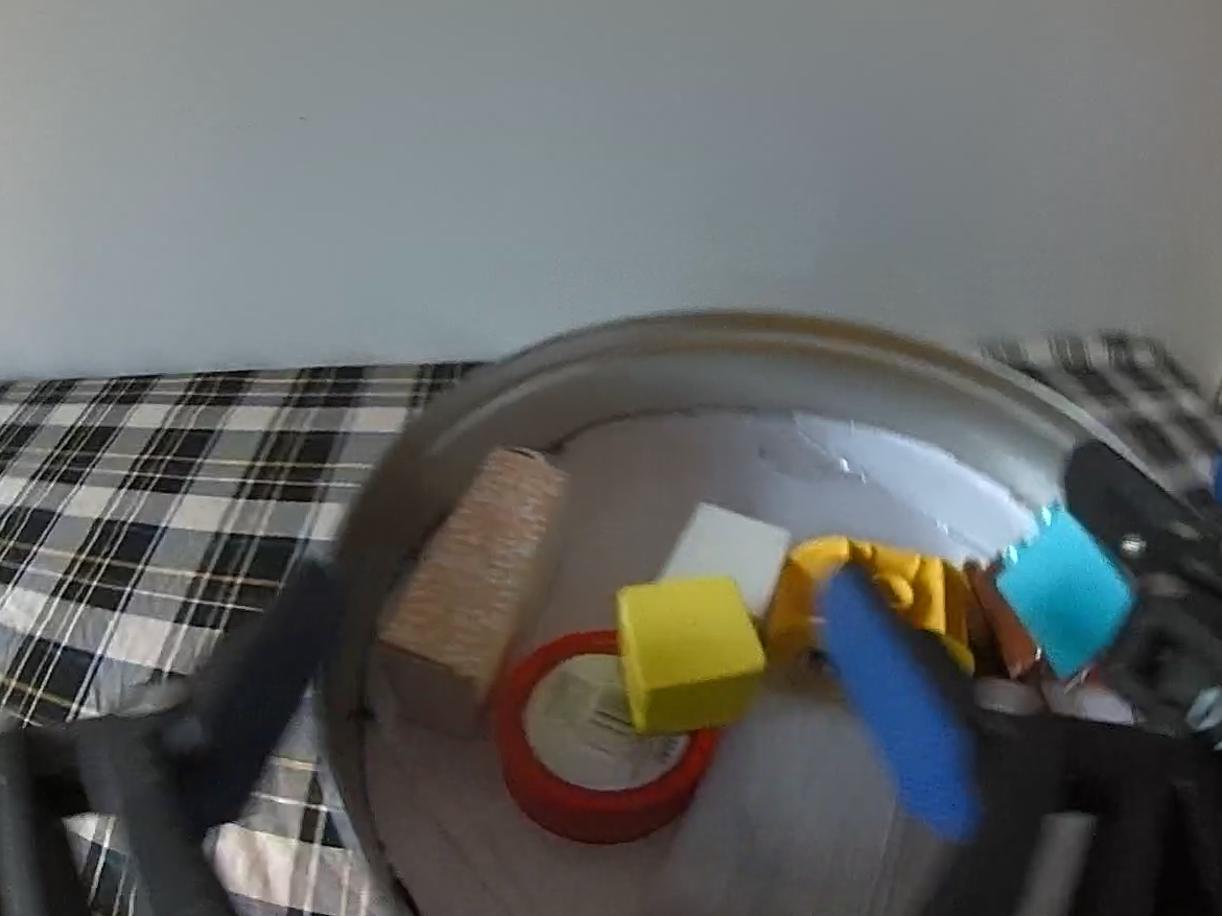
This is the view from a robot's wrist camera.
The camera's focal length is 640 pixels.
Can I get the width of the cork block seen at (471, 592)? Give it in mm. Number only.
31
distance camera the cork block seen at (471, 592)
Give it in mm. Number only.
153
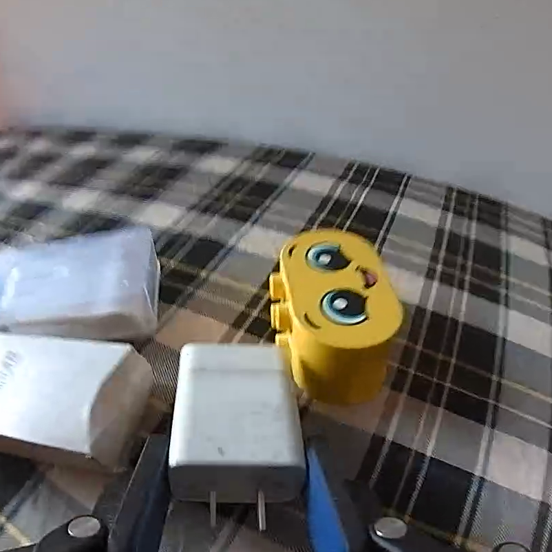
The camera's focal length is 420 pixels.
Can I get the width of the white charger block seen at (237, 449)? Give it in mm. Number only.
36
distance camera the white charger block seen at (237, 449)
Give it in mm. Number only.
109
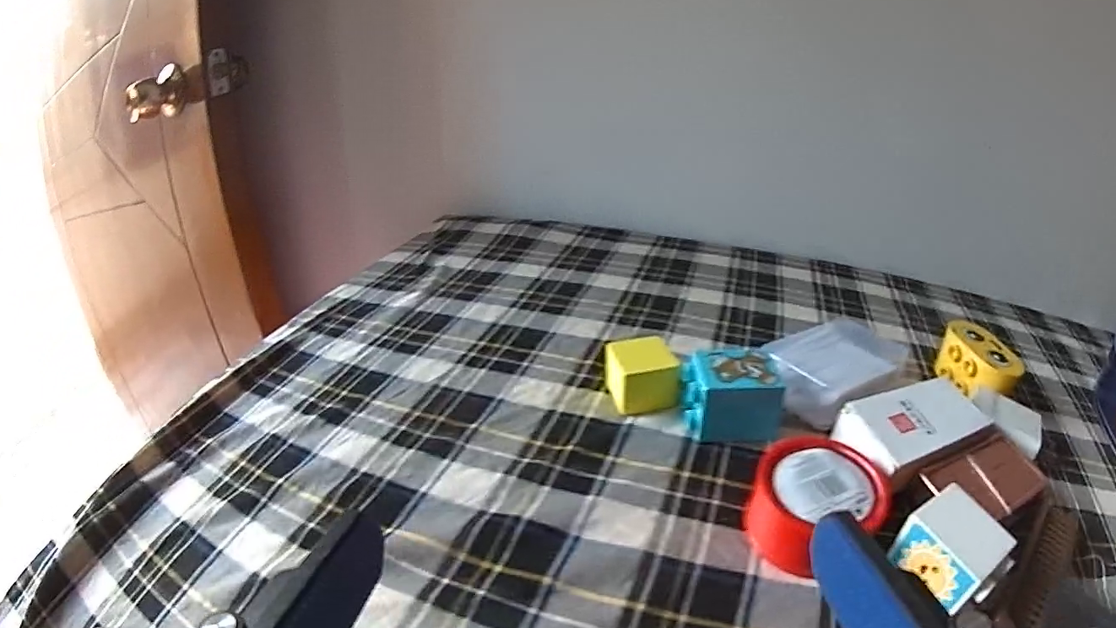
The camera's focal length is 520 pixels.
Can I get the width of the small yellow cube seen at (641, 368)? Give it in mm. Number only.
35
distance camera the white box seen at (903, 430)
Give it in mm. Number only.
196
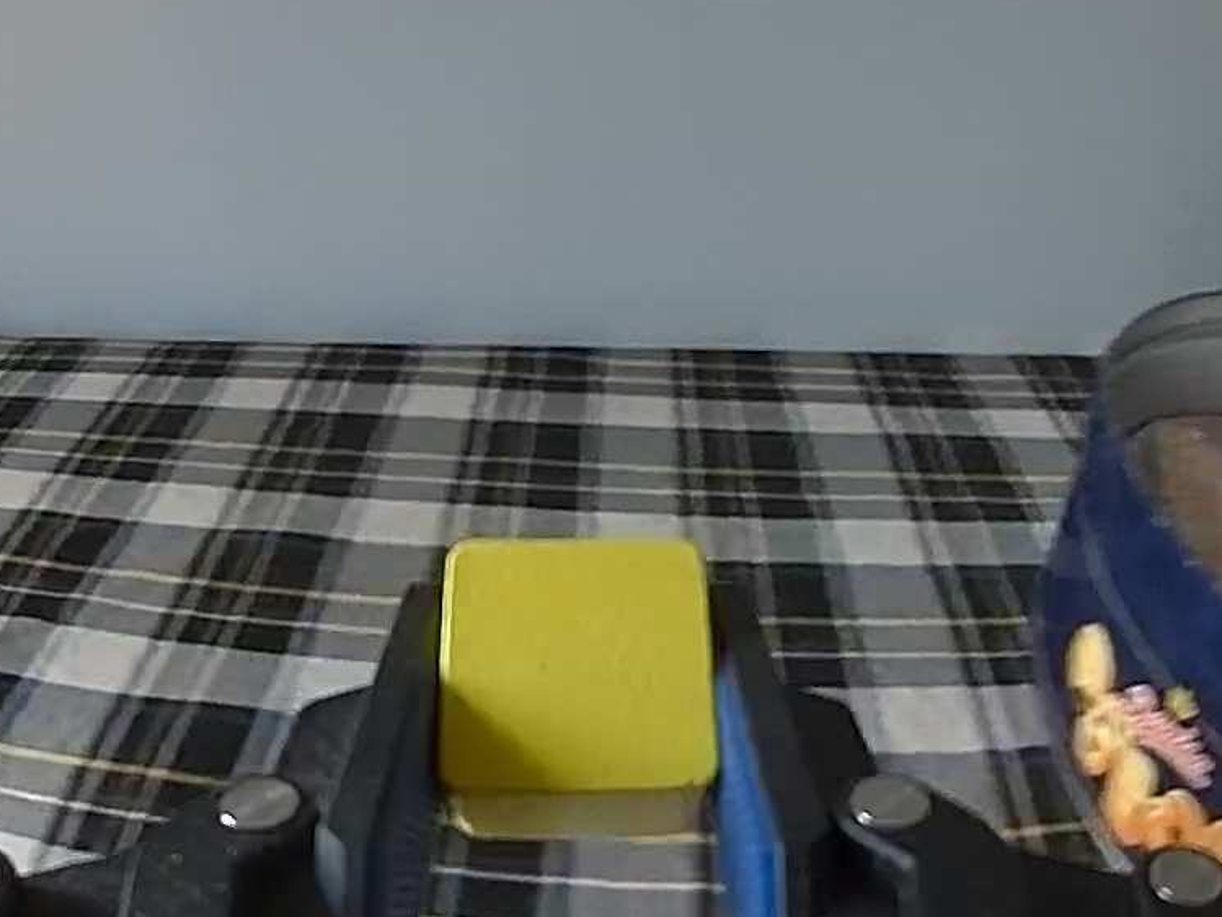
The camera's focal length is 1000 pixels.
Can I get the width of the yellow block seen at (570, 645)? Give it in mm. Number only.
28
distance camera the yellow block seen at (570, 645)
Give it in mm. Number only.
101
